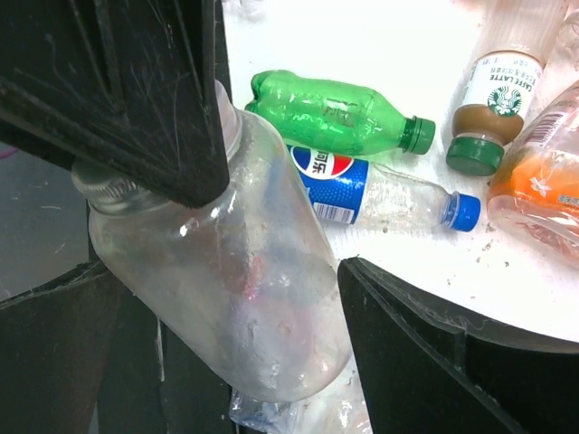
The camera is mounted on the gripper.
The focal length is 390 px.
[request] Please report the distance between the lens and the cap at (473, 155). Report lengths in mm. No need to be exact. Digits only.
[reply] 310
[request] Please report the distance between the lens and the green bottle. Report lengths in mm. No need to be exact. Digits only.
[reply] 328
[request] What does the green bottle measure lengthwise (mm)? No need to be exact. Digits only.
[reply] 154
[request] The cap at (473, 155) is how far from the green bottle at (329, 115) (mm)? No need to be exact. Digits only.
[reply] 118
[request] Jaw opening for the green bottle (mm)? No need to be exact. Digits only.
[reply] 57
